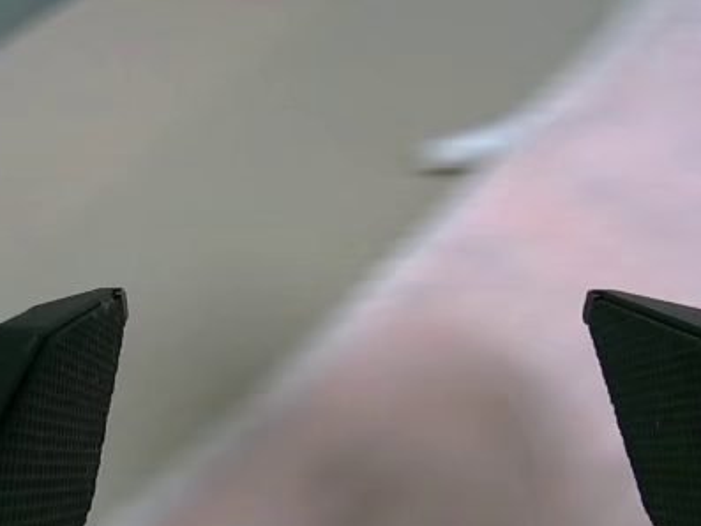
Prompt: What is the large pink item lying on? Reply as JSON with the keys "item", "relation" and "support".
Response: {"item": "large pink item", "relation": "on", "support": "plain tan surface"}

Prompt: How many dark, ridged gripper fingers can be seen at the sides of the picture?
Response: two

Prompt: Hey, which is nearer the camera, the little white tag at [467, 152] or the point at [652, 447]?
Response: the point at [652, 447]

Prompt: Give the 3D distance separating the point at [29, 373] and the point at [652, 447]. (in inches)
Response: about 3 inches

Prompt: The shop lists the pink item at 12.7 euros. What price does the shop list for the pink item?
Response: 12.7 euros

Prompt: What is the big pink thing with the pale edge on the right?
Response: a pink cloth, like a towel

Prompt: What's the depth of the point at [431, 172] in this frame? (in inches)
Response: about 10 inches

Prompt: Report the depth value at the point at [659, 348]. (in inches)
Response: about 4 inches

